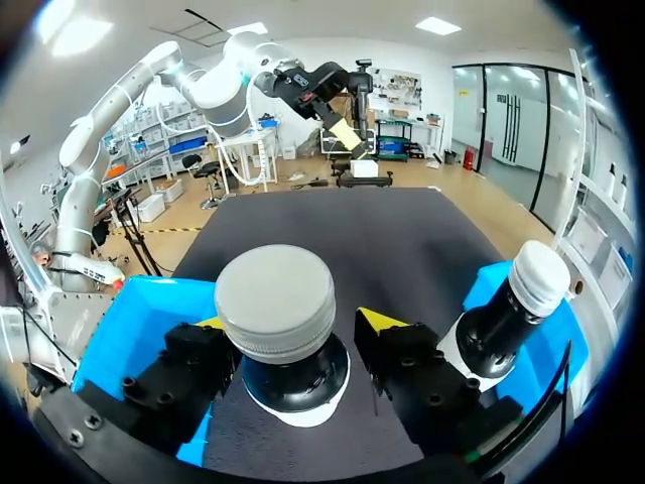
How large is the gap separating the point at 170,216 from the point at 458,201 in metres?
3.53

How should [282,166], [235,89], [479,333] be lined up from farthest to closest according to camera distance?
1. [282,166]
2. [235,89]
3. [479,333]

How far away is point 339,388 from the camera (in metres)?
0.09

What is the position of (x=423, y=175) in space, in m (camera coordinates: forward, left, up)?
(2.808, -1.700, 0.908)

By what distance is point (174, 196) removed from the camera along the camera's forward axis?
8.476 ft

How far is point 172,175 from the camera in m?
3.65

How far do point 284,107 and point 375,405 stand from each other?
4160 millimetres

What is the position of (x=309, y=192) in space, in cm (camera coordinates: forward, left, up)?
(60.5, 0.3, 12.7)

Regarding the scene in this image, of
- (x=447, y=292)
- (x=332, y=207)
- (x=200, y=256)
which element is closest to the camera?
(x=447, y=292)

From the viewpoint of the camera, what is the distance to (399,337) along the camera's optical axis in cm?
7.6

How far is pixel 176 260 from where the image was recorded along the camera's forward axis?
1538 mm

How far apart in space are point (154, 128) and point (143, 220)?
267.4 centimetres

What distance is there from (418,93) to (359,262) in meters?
4.61

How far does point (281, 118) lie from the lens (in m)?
3.52

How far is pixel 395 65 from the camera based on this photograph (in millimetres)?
2912

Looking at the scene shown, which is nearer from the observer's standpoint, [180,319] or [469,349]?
[469,349]

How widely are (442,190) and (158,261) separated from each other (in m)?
3.33

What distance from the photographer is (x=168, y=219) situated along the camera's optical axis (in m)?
2.15

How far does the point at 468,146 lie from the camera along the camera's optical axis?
3195mm

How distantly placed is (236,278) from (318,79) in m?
0.32

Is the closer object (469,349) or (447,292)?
(469,349)

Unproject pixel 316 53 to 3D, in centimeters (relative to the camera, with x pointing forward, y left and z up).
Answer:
(286.1, -11.1, 336.1)

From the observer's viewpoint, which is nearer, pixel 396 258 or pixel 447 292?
pixel 447 292
